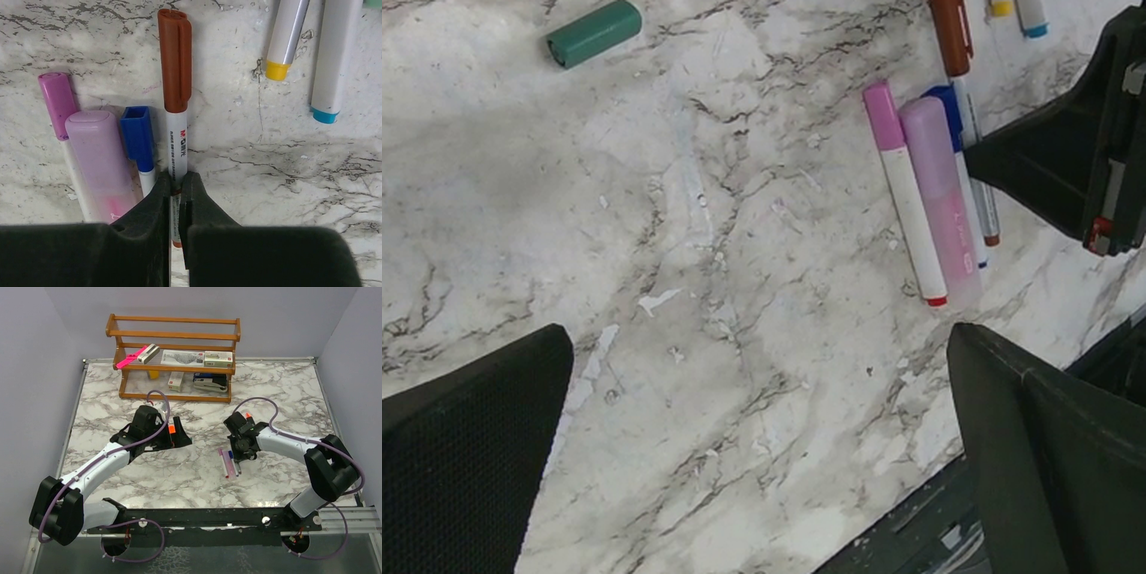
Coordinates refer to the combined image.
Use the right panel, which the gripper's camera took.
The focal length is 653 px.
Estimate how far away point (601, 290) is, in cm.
23.9
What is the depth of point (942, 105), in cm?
30.8
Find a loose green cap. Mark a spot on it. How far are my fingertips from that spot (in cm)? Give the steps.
Where the fingertips would meet: pixel (758, 337), depth ≈ 14.9 cm
Loose green cap: pixel (595, 33), depth ≈ 21.2 cm
Ahead = object depth − fingertip depth = 21.2 − 14.9 = 6.3 cm
Right of the fingertips ≈ -5.6 cm
Down from the fingertips ≈ -9.1 cm
Distance = √(ahead² + right² + down²) = √(6.3² + (-5.6)² + (-9.1)²) = 12.4 cm
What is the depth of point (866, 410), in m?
0.339
